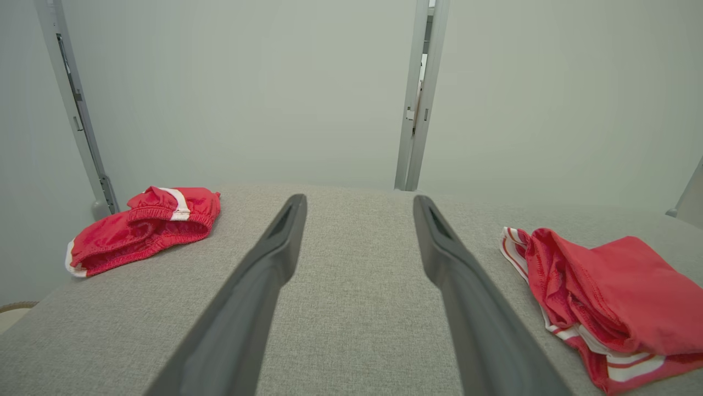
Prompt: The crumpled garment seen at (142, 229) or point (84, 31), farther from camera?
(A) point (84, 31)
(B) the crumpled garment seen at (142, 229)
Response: A

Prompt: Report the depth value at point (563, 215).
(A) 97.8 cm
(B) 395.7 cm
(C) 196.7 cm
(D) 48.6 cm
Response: D

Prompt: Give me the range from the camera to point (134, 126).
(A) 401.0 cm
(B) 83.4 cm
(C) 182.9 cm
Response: B

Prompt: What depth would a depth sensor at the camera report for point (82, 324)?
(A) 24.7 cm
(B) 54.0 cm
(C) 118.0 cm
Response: A

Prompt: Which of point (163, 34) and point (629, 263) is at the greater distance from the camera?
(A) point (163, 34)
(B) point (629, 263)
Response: A

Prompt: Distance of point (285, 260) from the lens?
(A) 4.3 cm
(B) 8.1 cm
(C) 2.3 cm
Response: B

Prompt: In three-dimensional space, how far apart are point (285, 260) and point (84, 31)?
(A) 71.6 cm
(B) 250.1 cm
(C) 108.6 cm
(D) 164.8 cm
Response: C

